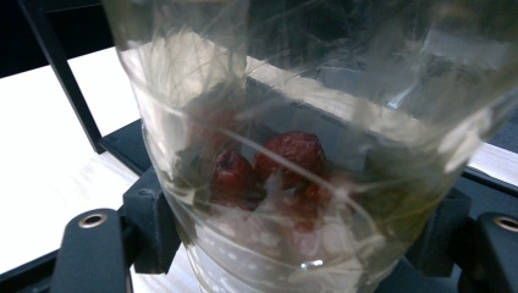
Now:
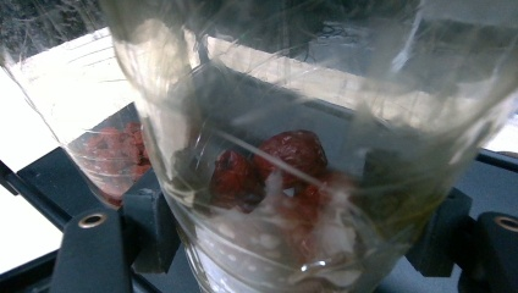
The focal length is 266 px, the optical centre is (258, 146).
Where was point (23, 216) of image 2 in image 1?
[107, 168]
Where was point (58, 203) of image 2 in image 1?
[134, 160]
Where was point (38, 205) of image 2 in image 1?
[122, 160]
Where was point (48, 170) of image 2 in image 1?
[124, 138]
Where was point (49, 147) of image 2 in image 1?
[119, 124]
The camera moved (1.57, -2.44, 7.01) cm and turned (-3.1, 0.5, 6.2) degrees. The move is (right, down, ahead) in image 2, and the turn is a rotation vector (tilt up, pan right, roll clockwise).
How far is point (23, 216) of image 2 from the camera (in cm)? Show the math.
In image 1: (107, 168)
Lens distortion: small
Corrected for the turn = (107, 168) rotated by (3.1, -0.5, -6.2) degrees = (107, 170)
Parallax in x = 107 - 23 = 84 px
Pixels from centre = 107 - 258 = -151 px
Depth = (focal length * move right - pixels from centre * move ahead) / parallax = (266 * 1.57 - (-151) * 7.01) / 84 = (417.62 - (-1058.51)) / 84 = 1476.13 / 84 = 17.6 cm
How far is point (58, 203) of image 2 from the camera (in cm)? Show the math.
In image 1: (134, 160)
Lens distortion: small
Corrected for the turn = (134, 160) rotated by (3.1, -0.5, -6.2) degrees = (133, 159)
Parallax in x = 133 - 58 = 75 px
Pixels from centre = 133 - 258 = -125 px
Depth = (focal length * move right - pixels from centre * move ahead) / parallax = (266 * 1.57 - (-125) * 7.01) / 75 = (417.62 - (-876.25)) / 75 = 1293.87 / 75 = 17.3 cm
